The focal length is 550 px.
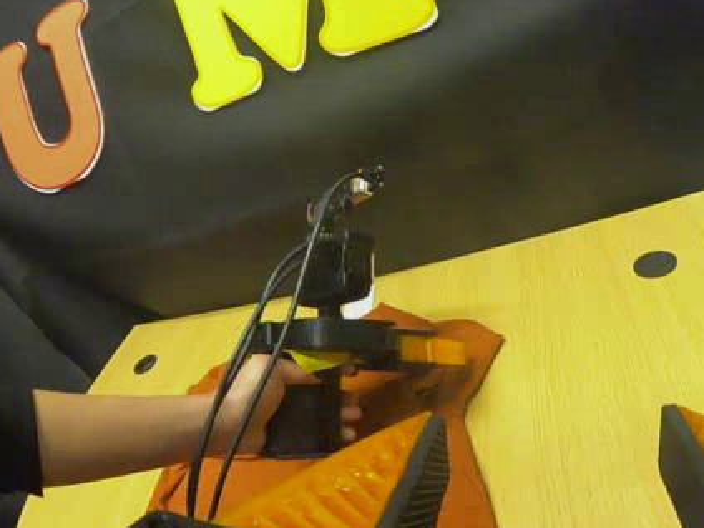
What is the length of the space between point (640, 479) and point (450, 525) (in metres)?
0.167

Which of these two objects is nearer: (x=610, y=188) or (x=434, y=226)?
(x=610, y=188)

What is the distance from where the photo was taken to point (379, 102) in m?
0.654

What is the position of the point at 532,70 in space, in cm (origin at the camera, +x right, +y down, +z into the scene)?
(21.1, -27.1, 59.0)

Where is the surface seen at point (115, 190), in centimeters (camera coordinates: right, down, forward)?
(-40.6, -11.7, 82.7)

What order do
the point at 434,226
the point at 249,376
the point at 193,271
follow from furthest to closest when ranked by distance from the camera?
the point at 193,271 > the point at 434,226 > the point at 249,376

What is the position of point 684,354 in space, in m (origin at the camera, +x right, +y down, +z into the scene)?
(0.316, 0.113, 0.446)

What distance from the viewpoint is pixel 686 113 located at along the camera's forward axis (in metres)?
0.582

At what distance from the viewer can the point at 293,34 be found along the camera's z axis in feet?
2.072

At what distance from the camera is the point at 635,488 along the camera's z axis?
35.8cm

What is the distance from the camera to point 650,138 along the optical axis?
24.21 inches

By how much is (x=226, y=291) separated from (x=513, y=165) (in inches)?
21.27

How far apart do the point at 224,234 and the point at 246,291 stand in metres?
0.127

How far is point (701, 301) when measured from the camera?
1.608 ft

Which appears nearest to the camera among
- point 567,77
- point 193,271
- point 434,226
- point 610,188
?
point 567,77

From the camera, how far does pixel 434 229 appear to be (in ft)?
2.513

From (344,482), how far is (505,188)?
64.2 cm

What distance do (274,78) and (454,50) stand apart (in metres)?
0.242

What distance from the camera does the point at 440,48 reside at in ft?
1.961

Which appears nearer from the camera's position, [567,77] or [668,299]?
[668,299]

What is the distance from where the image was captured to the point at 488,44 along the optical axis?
1.907 feet

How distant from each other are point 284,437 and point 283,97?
0.478 m
